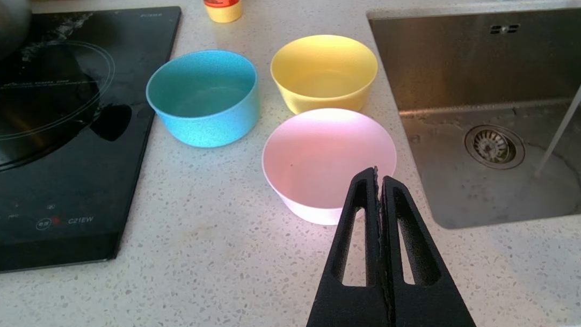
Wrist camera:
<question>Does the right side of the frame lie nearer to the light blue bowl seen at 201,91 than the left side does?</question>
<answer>no</answer>
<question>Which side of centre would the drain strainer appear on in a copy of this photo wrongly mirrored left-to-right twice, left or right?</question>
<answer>right</answer>
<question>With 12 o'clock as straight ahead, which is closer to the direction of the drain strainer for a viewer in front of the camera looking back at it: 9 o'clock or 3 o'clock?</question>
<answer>9 o'clock</answer>
